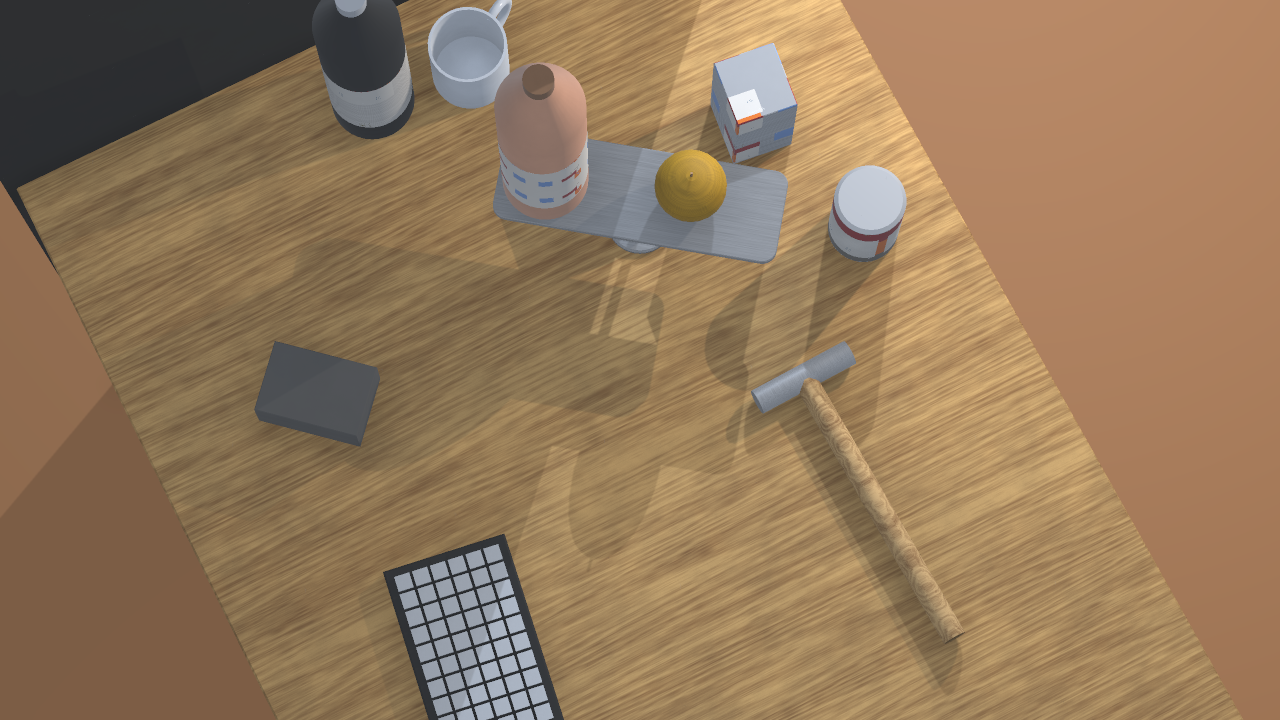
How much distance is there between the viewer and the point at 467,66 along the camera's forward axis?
349.9 centimetres

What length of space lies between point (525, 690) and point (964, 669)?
0.447m

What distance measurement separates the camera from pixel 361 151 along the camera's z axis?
136.99 inches

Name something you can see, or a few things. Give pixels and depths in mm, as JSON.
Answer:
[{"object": "box", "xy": [753, 103], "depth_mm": 3355}, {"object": "hammer", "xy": [860, 474], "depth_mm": 3372}]

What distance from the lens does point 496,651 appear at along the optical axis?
3334 mm

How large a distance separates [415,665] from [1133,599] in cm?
73.6

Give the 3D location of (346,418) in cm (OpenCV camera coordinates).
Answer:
(-29.9, 6.0, 335.8)

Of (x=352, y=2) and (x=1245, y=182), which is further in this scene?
(x=1245, y=182)

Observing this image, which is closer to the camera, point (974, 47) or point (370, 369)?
point (370, 369)

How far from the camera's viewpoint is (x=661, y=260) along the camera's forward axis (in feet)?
11.327

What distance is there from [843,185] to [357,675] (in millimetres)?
702

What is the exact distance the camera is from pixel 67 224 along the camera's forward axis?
345.8cm

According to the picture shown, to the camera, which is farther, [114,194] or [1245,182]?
[1245,182]

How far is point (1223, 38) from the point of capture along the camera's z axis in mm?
4439

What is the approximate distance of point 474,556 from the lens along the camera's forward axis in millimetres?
3358

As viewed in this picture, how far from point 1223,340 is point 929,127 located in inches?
18.94

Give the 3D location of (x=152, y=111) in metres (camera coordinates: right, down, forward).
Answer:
(-0.511, -0.261, 3.455)

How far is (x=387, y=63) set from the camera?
328.4cm
